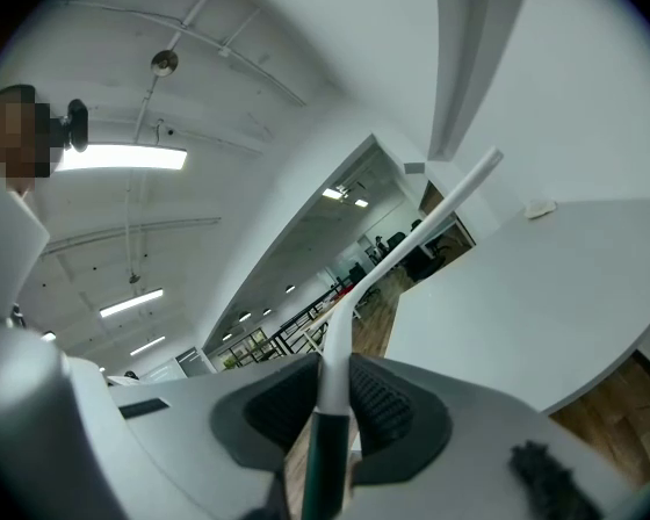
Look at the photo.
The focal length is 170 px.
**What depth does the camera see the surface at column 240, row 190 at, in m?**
2.800 m

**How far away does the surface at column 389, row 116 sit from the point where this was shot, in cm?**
135.7 cm

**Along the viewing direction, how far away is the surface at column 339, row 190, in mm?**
4294 mm

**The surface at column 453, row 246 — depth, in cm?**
372.7 cm

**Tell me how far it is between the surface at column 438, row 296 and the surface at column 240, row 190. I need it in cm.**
318.5 cm

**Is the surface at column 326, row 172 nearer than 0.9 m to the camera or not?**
No

